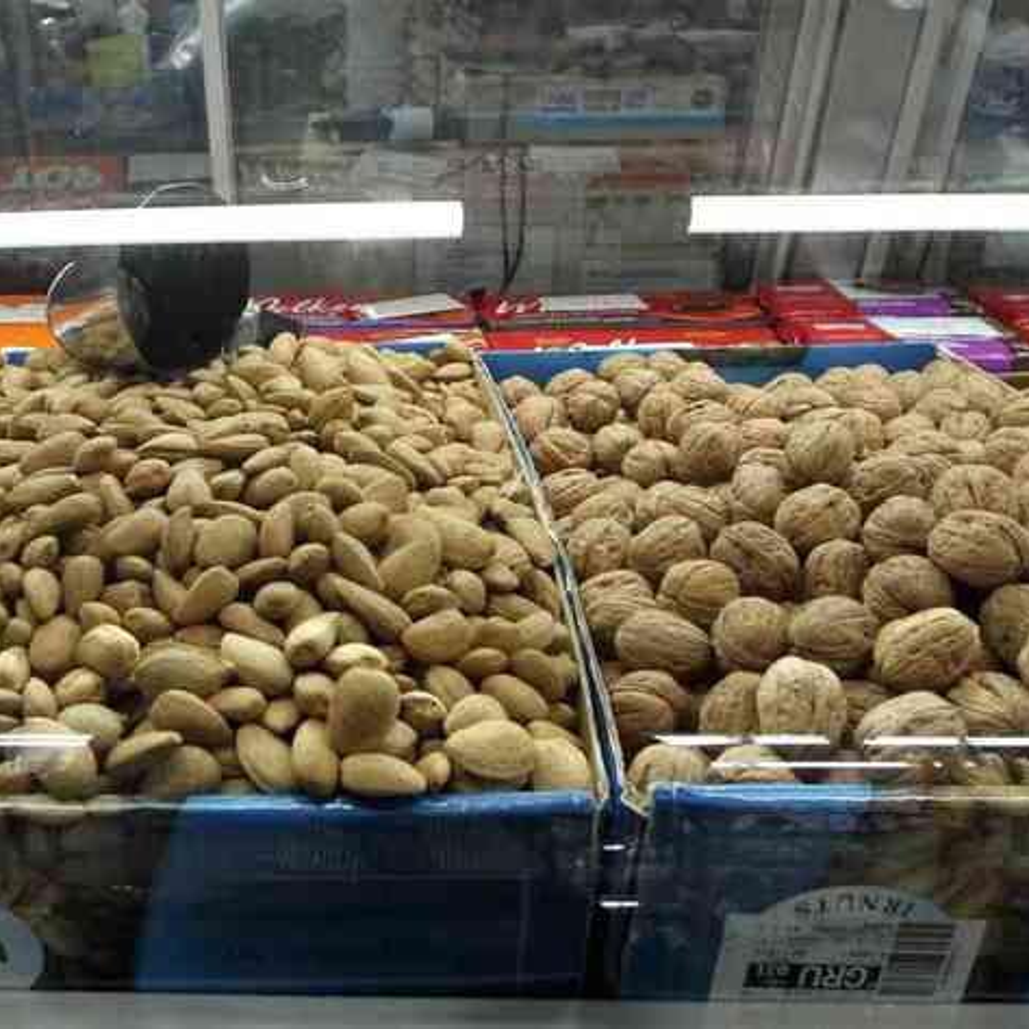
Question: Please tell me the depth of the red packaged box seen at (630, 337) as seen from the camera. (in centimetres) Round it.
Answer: 88 cm.

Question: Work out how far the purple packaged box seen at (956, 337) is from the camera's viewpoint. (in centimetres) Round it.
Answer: 88 cm.

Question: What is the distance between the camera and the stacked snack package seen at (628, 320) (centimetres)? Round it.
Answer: 91 cm.

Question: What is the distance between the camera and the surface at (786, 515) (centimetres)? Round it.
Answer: 61 cm.

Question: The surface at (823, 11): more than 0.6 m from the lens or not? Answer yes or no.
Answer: Yes.

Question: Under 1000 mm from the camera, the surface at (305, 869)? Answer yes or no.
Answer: Yes.

